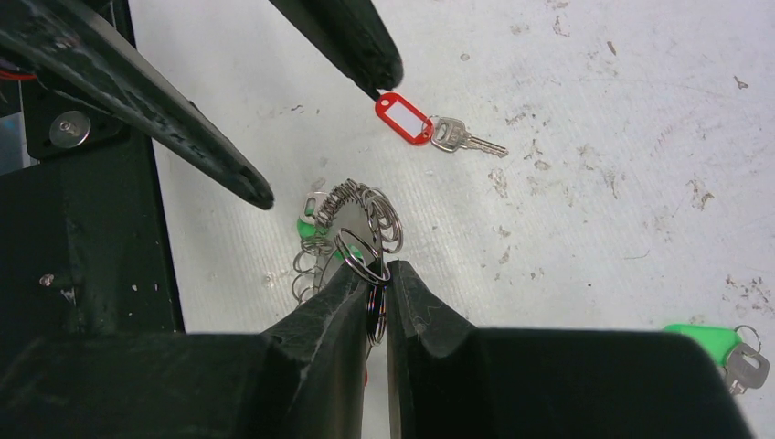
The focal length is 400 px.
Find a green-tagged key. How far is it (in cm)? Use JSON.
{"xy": [716, 338], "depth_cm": 23.7}
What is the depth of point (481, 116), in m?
0.283
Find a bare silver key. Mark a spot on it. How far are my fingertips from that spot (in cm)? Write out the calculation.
Where the fingertips would meet: pixel (376, 267), depth ≈ 14.9 cm
Bare silver key: pixel (451, 139), depth ≈ 27.9 cm
Ahead = object depth - fingertip depth = 27.9 - 14.9 = 13.0 cm
Right of the fingertips ≈ 5.0 cm
Down from the fingertips ≈ -7.4 cm
Total distance = sqrt(ahead^2 + right^2 + down^2) = sqrt(13.0^2 + 5.0^2 + (-7.4)^2) = 15.8 cm
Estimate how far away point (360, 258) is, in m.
0.134
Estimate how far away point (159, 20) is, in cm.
31.6
